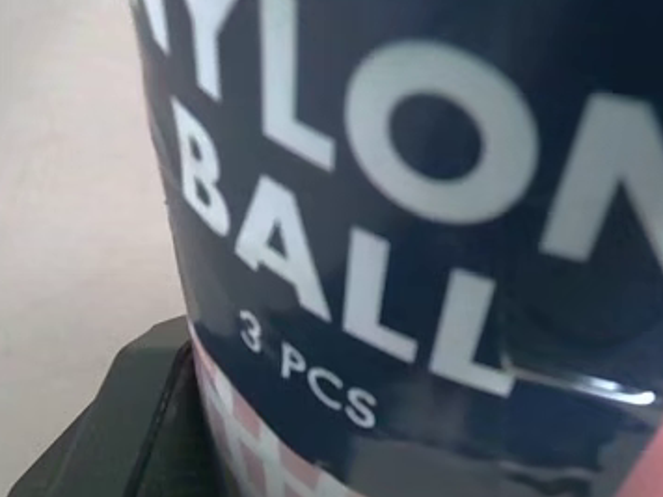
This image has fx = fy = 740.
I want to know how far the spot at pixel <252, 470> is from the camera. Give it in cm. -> about 6.4cm
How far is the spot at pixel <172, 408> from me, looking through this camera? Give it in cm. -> about 6.7cm
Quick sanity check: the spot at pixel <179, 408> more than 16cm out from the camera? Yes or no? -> no
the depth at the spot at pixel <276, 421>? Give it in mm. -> about 57mm
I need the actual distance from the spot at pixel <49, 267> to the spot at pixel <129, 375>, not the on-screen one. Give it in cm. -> about 6.5cm
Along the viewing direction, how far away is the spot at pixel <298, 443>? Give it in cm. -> about 5.7cm
